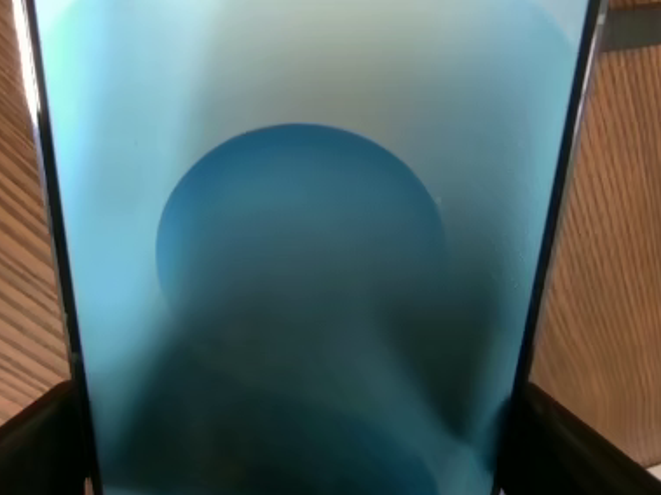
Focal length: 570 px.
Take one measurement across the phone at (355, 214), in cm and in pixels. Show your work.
Real size ≈ 6.8 cm
Endpoints: (47, 211), (556, 216)
Size in pixels = √((556 - 47)² + (216 - 211)²) = 509 px
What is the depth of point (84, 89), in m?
0.069
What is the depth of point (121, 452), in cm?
9.1
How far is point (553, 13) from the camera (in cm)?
6.6
